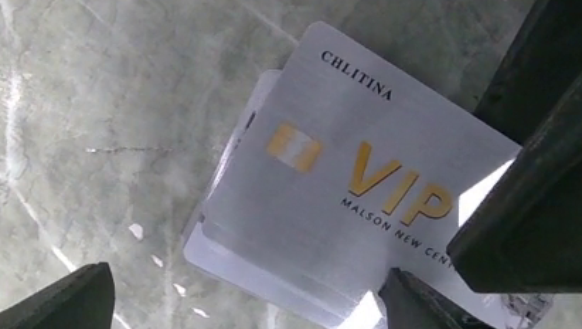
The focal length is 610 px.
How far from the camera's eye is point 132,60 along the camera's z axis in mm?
148

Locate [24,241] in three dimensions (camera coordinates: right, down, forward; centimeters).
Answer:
(-7.4, 2.1, 16.6)

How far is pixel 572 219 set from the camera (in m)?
0.097

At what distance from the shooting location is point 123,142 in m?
0.155

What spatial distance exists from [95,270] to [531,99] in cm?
10.2

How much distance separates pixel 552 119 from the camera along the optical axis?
0.092 metres

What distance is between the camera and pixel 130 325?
173 mm

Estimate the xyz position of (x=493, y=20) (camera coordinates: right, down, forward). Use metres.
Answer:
(0.045, -0.032, 0.141)

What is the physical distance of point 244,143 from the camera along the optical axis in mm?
142

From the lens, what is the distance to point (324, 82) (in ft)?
0.449

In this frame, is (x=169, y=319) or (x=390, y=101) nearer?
(x=390, y=101)

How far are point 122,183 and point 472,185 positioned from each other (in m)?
0.088

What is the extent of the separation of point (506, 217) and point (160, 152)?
0.088 meters

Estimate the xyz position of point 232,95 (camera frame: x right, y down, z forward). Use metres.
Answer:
(-0.014, -0.016, 0.150)

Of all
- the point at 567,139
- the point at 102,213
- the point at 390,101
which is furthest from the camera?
the point at 102,213

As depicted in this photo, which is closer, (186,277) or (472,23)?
(472,23)

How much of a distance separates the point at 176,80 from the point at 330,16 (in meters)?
0.040

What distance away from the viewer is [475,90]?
0.479ft

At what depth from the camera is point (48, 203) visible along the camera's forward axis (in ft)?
0.531

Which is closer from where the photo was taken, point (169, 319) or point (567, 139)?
point (567, 139)

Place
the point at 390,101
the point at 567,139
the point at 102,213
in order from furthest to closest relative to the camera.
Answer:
the point at 102,213, the point at 390,101, the point at 567,139

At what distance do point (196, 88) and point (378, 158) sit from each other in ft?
0.154
